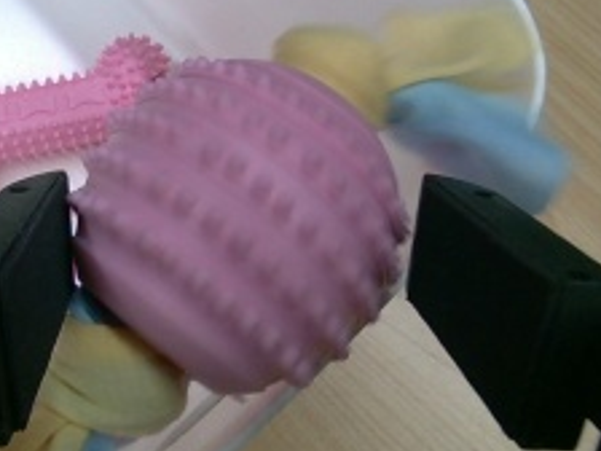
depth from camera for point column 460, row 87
4.4 inches

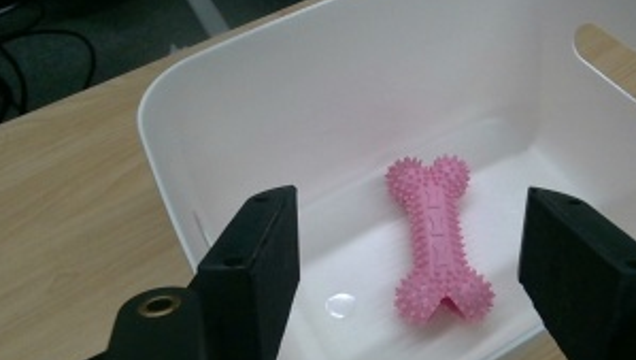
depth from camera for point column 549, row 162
13.0 inches

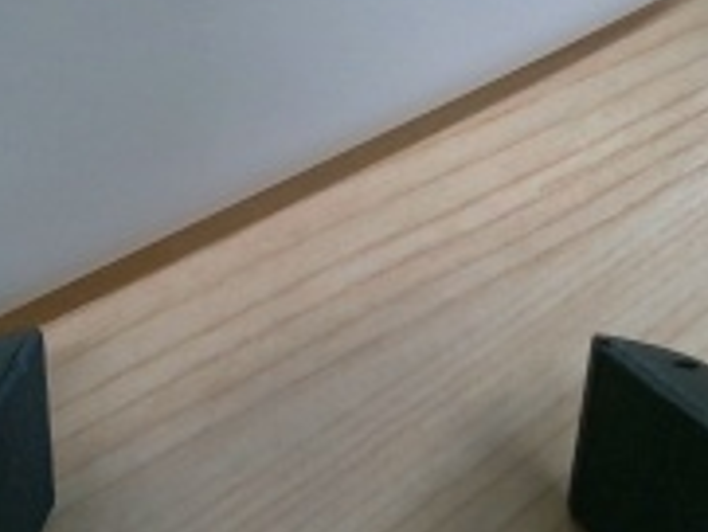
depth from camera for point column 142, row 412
4.2 inches

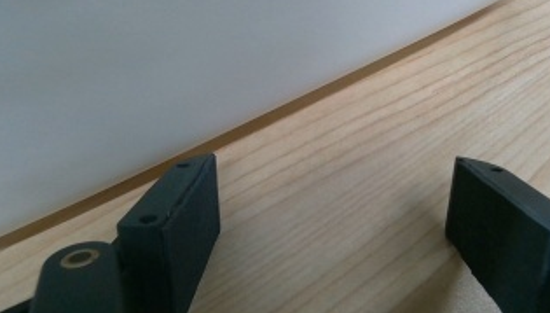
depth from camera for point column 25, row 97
2.8 inches

